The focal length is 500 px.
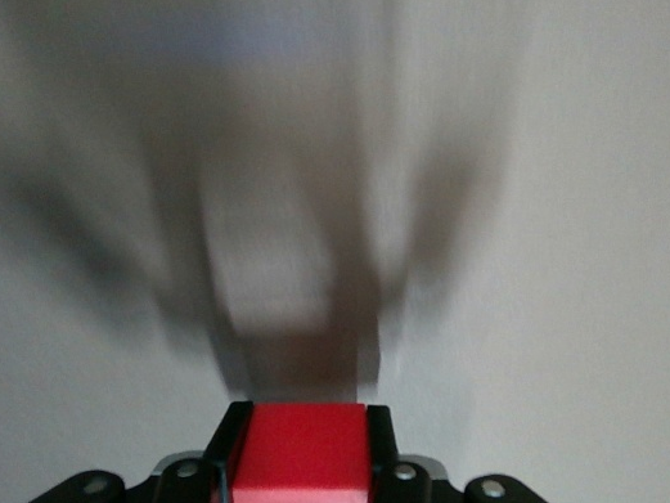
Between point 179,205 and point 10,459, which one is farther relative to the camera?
point 10,459

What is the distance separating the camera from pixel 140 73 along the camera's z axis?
12.6cm

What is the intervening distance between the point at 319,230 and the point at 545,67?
0.239 ft

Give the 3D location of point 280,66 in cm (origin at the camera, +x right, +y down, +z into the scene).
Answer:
(-1.3, -4.6, 12.5)

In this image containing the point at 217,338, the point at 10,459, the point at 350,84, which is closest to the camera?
the point at 350,84

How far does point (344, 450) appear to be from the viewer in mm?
123

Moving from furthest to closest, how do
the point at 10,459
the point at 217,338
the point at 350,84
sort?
1. the point at 10,459
2. the point at 217,338
3. the point at 350,84

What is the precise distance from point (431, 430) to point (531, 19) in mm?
137

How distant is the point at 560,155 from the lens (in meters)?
0.133

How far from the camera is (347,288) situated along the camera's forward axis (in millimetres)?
155

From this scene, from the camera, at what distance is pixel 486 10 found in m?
0.119

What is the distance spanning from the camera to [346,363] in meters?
0.169

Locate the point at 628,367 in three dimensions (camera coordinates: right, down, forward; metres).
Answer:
(0.101, 0.040, 0.168)

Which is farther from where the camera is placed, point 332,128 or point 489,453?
point 489,453

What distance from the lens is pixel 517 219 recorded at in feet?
0.465

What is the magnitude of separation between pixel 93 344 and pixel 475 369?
0.127 metres

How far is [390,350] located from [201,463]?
0.234 feet

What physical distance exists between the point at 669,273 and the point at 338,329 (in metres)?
0.103

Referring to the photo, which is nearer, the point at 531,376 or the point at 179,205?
the point at 179,205

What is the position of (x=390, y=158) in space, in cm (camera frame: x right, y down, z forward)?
(1.5, -2.5, 13.4)

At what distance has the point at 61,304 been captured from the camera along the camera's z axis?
0.155m

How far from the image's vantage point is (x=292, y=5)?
119mm

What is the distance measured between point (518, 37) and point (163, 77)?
88mm
